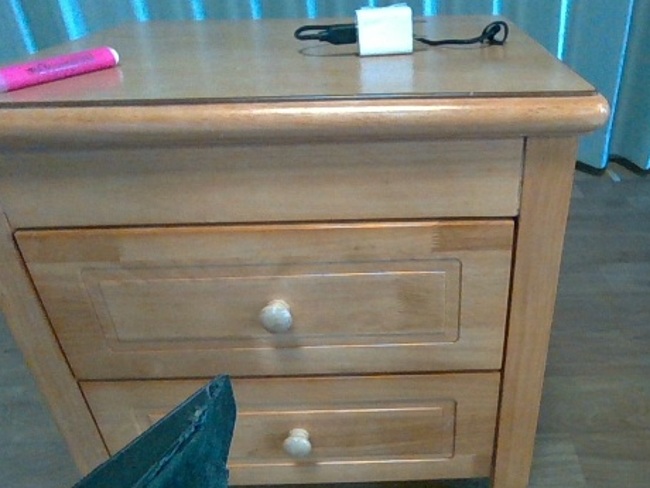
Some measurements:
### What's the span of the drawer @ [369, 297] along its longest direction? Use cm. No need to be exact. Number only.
37

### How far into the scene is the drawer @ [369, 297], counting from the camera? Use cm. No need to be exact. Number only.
45

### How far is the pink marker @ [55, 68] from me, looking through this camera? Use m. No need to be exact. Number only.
0.42

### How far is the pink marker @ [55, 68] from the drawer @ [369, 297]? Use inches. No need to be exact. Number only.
12

